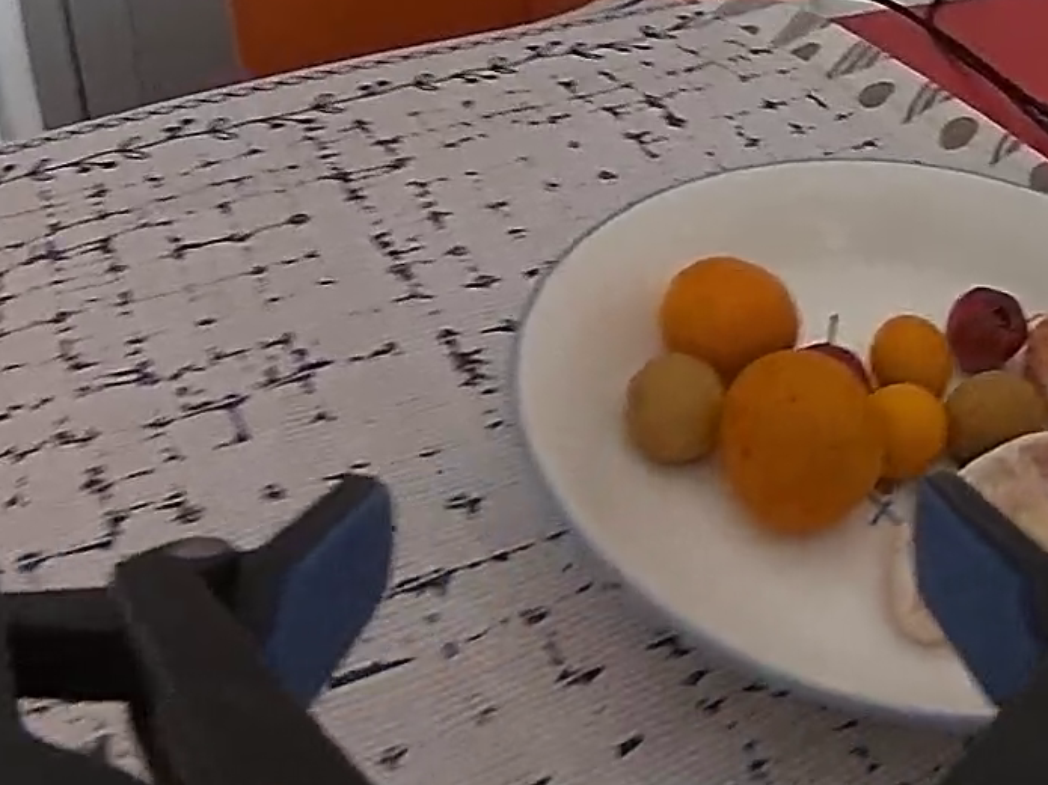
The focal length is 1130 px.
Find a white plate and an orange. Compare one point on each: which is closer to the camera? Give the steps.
White plate: pixel (866, 240), depth ≈ 34.5 cm
Orange: pixel (799, 431), depth ≈ 25.6 cm
Depths: 25.6 < 34.5
Closer to the camera: orange
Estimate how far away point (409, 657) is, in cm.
23.6
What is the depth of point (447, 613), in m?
0.246
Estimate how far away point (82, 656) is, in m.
0.082
